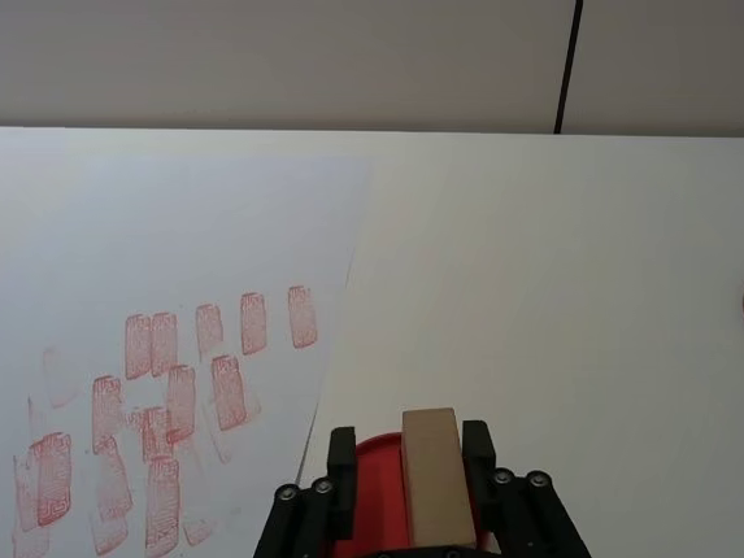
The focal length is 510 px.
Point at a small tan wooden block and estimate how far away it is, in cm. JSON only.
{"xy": [439, 511], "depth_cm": 15.7}
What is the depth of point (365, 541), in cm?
18.0
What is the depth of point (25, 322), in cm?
27.0
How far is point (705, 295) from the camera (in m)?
0.256
